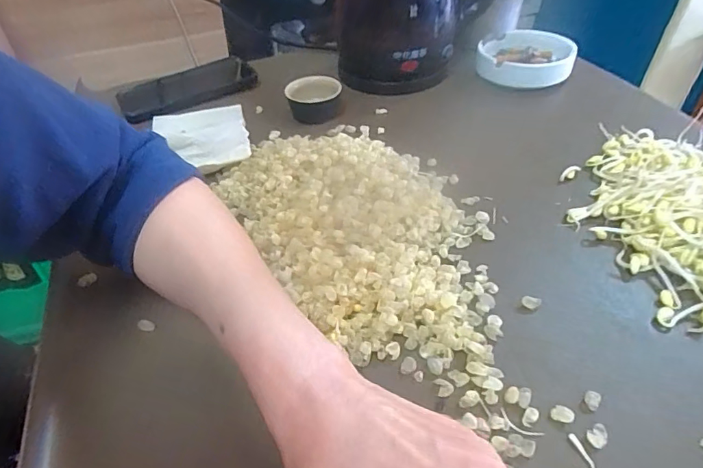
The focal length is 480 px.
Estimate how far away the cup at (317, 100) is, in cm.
51.2
